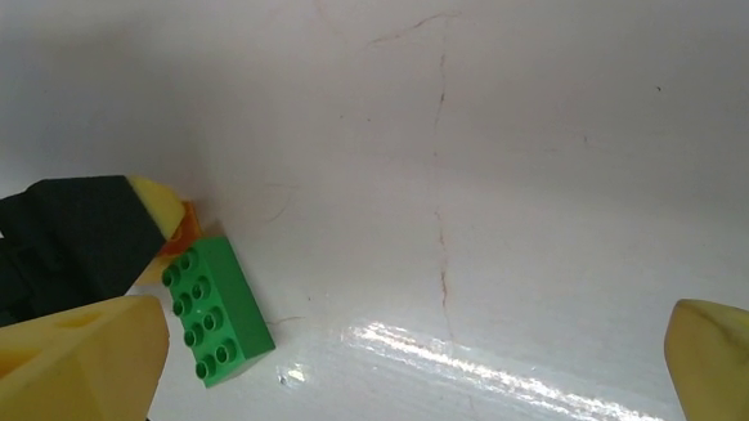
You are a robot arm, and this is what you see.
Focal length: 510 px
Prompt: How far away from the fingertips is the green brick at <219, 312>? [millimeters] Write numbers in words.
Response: One hundred seventy-four millimetres.

